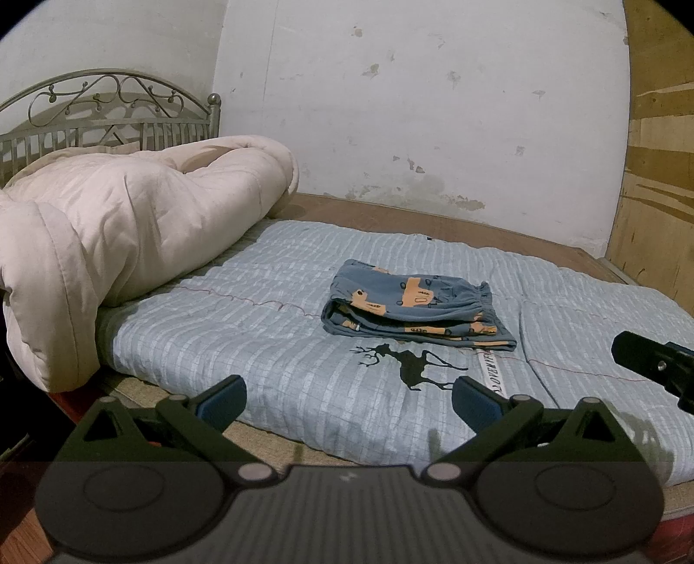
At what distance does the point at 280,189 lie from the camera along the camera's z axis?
88.0cm

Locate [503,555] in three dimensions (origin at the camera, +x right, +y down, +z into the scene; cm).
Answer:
(2.4, 4.0, 3.4)

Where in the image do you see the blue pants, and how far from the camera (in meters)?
[412, 306], 0.380 meters

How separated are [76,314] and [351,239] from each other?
548 millimetres

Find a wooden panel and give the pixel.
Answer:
[659, 174]

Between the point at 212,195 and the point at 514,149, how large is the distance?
137.4cm

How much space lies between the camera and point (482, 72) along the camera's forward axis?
1.153 metres

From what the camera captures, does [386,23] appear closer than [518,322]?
No

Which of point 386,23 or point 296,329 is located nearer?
point 296,329

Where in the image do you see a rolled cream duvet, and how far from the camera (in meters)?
[130, 230], 0.315 meters

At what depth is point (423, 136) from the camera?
54.06 inches

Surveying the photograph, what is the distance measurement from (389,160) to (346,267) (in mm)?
1212

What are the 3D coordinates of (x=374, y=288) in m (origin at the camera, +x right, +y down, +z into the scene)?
(0.028, -0.015, 0.412)

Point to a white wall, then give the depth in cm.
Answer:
[412,109], 133.0 cm

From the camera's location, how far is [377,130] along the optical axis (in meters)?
1.422

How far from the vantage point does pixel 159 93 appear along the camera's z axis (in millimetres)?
1144

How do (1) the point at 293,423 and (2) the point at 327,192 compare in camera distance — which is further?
(2) the point at 327,192

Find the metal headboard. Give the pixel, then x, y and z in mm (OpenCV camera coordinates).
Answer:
(109, 113), at (-1056, -815, 924)

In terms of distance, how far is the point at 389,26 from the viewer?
116.3 cm

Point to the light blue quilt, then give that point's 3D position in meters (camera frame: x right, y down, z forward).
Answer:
(269, 347), at (-0.078, 0.045, 0.299)

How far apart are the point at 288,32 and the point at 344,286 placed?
172.9cm

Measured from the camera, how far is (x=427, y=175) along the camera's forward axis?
1.446m

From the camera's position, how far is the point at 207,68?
1.383 m
